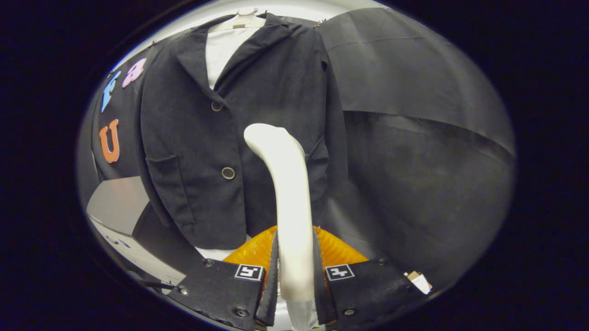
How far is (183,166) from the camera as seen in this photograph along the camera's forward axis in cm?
18.4

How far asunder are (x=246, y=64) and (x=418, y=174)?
527 millimetres

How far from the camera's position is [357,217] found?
661mm

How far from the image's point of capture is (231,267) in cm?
6.0

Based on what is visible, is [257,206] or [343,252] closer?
[343,252]

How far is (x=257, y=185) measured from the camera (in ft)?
0.813

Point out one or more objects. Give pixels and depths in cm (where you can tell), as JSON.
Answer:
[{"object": "white shirt", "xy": [223, 50]}, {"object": "white garment steamer", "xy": [287, 202], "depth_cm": 12.4}, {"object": "dark jacket", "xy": [239, 128], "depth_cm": 20.9}, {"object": "hanger", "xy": [239, 20]}]

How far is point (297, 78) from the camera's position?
0.721 feet

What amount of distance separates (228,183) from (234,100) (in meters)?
0.151

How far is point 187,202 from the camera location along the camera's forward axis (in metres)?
0.201

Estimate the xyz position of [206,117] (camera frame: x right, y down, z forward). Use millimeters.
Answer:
(-138, -87, 179)

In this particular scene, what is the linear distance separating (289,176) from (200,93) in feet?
0.645

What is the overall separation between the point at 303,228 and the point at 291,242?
0.017 m

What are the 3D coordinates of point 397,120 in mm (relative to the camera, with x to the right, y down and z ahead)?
(300, -165, 354)

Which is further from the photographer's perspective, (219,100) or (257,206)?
(257,206)

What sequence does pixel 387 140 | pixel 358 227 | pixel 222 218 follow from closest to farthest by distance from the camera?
pixel 222 218 → pixel 387 140 → pixel 358 227

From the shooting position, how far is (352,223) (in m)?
0.705

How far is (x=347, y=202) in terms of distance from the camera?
702 millimetres
